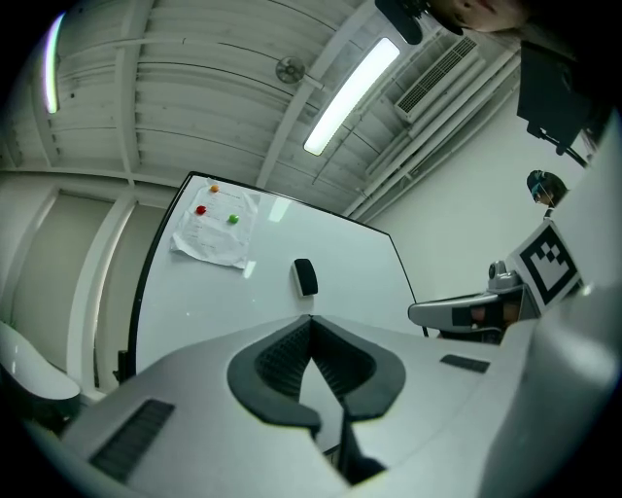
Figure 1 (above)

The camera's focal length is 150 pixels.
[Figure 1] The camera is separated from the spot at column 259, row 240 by 17.2 in.
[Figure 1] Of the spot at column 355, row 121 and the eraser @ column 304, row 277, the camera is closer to the eraser @ column 304, row 277.
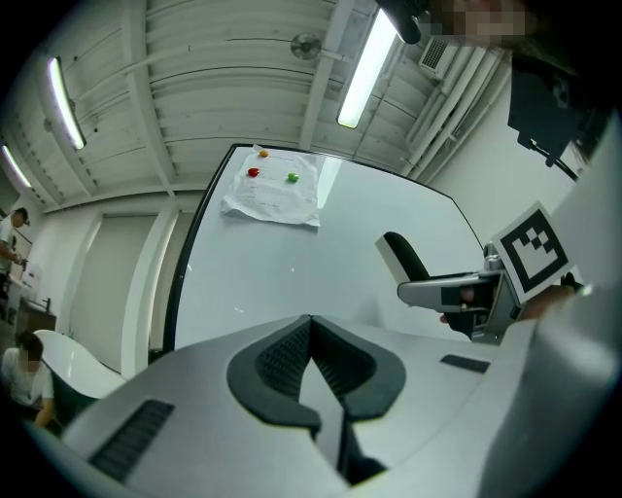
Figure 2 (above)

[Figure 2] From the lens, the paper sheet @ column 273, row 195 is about 12.4 in away.
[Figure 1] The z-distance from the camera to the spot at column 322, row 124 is 41.7 in.
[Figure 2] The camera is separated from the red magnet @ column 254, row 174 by 13.2 in.
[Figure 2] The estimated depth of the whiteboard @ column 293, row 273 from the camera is 9.3 in.
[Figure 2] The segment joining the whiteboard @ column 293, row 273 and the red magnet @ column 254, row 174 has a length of 10.7 in.
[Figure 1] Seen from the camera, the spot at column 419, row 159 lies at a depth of 54.9 in.
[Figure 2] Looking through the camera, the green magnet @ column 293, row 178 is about 13.9 in away.
